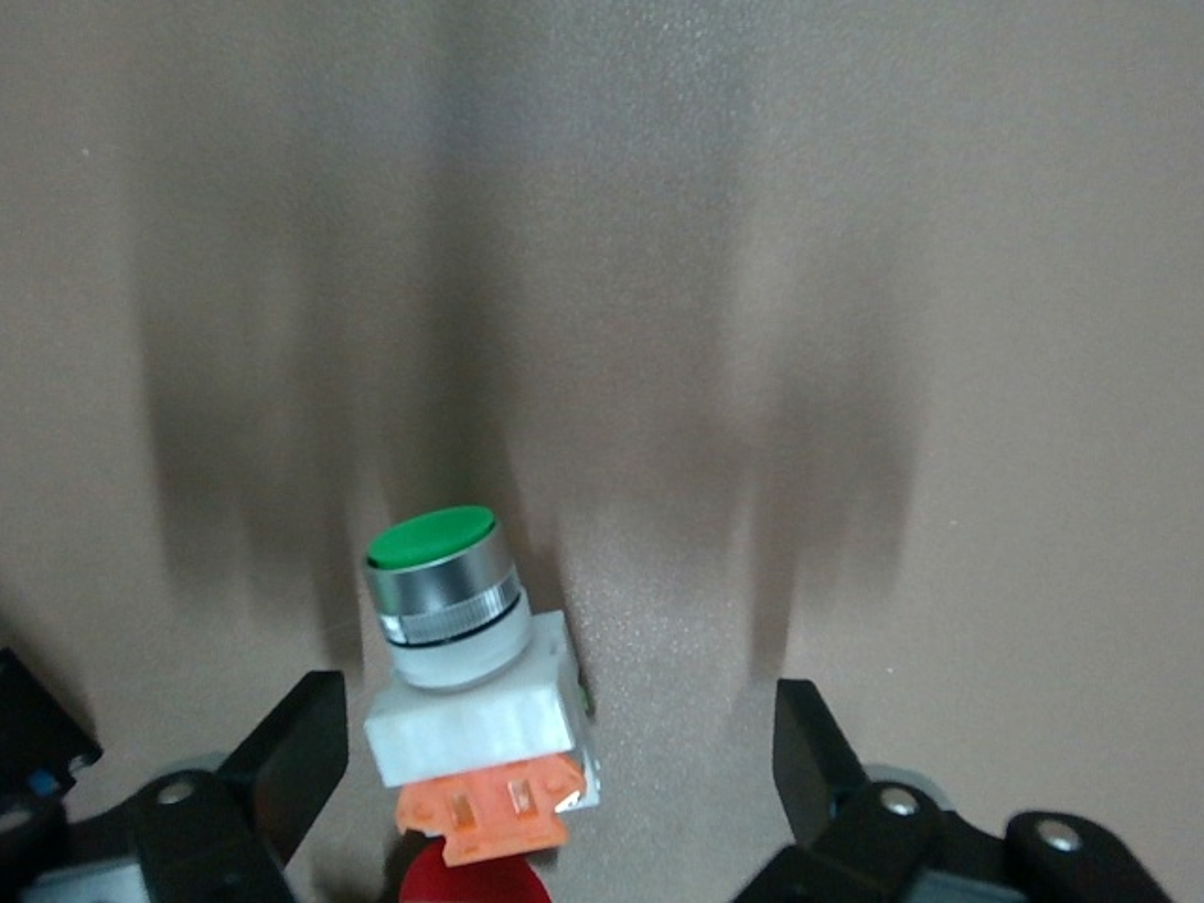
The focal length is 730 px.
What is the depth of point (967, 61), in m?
0.130
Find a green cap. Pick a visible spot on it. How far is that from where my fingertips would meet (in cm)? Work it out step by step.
Where the fingertips would meet: pixel (562, 735), depth ≈ 16.4 cm
Green cap: pixel (433, 537), depth ≈ 13.2 cm
Ahead = object depth − fingertip depth = 13.2 − 16.4 = -3.2 cm
Right of the fingertips ≈ -2.1 cm
Down from the fingertips ≈ -4.8 cm
Total distance = √(ahead² + right² + down²) = √((-3.2)² + (-2.1)² + (-4.8)²) = 6.1 cm
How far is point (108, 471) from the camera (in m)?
0.145
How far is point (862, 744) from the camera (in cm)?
16.3
